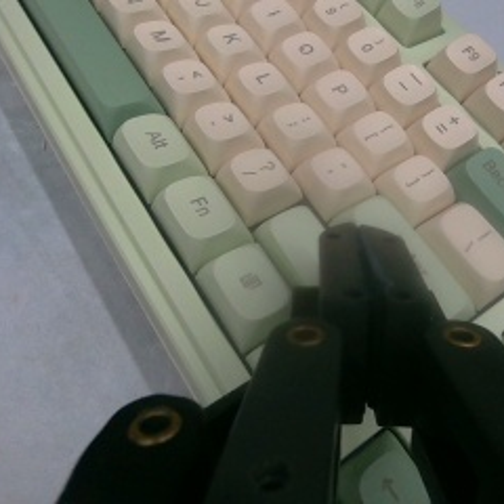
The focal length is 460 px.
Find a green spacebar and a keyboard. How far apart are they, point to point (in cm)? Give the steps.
Green spacebar: at (116, 95), depth ≈ 12.4 cm
Keyboard: at (257, 120), depth ≈ 13.2 cm
Offset in the image plane ≈ 3.8 cm
Depth offset = 13.2 − 12.4 = 0.8 cm
Distance = √(offset in the image plane² + depth offset²) = √(3.8² + 0.8²) = 3.9 cm
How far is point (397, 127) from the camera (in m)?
0.134
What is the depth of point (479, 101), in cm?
14.4
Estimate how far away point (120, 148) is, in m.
0.121
